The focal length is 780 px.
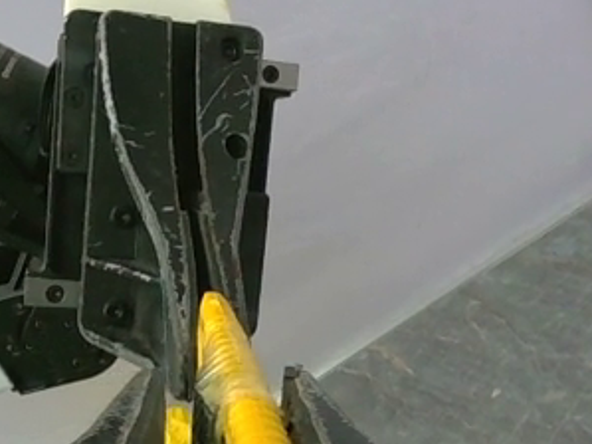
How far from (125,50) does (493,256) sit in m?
0.681

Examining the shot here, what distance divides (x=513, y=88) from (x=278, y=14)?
0.892 feet

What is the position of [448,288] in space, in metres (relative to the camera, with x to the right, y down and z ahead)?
(0.163, 0.073, 0.849)

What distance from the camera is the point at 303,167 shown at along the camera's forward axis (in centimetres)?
80.7

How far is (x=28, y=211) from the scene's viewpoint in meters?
0.323

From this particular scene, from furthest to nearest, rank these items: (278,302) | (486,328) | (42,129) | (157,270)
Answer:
(278,302) > (486,328) > (42,129) > (157,270)

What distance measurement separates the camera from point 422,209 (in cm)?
87.1

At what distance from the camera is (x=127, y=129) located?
8.71 inches

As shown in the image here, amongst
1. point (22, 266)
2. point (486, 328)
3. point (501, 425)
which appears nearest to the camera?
point (22, 266)

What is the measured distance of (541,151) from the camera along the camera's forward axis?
889 millimetres

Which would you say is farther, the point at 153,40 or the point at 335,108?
the point at 335,108

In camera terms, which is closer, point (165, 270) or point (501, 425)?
point (165, 270)

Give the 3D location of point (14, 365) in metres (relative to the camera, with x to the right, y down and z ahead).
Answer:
(-0.134, 0.068, 0.356)

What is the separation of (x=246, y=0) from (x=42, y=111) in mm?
452

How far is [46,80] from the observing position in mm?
307

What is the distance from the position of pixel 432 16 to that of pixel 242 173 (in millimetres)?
607

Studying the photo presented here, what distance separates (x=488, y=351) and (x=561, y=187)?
0.264 meters

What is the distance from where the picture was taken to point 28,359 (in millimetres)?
353

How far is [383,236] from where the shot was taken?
2.856ft

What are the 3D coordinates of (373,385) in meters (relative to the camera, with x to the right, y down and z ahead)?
(0.078, 0.166, 0.781)

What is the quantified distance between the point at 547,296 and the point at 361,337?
0.203 meters

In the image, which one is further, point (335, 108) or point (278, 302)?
point (278, 302)

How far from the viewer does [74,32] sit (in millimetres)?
241
